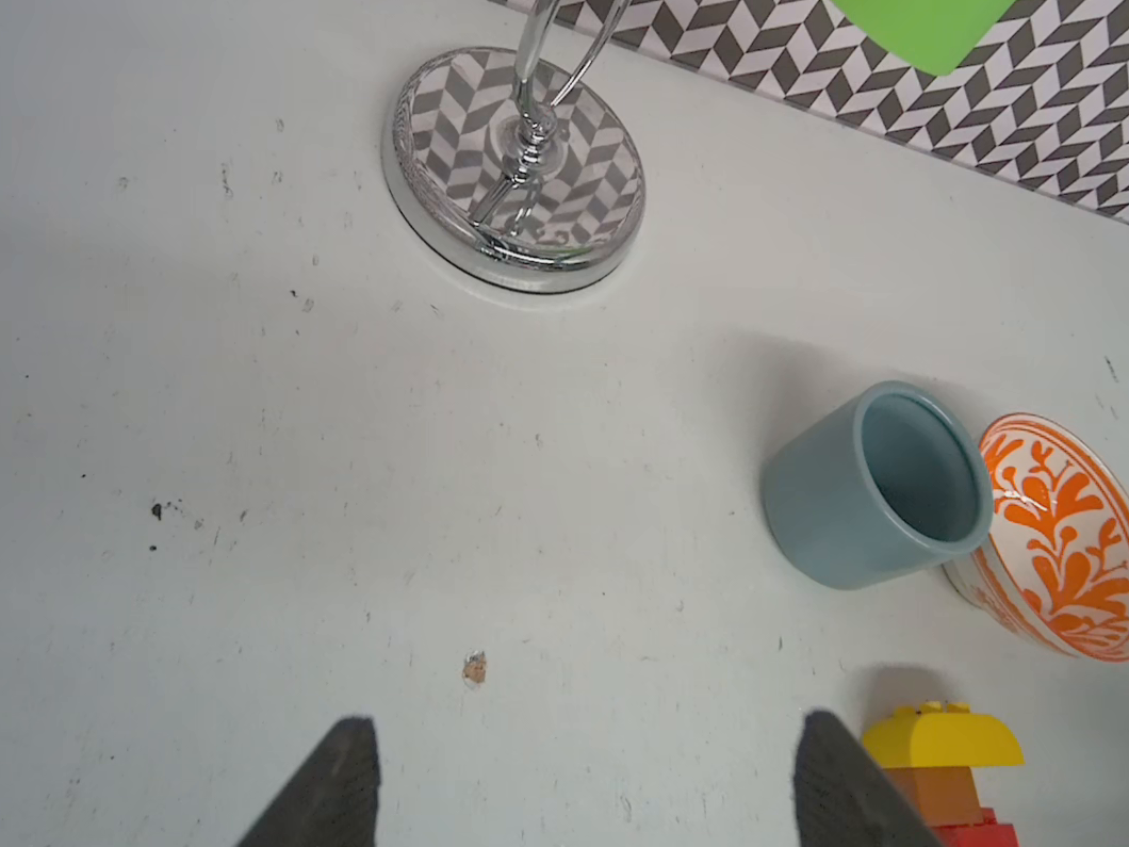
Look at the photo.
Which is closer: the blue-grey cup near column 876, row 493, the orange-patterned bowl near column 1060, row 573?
the blue-grey cup

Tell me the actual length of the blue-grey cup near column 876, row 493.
approx. 0.098 m

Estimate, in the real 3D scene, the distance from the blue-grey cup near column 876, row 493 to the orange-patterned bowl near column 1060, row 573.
approx. 0.175 m

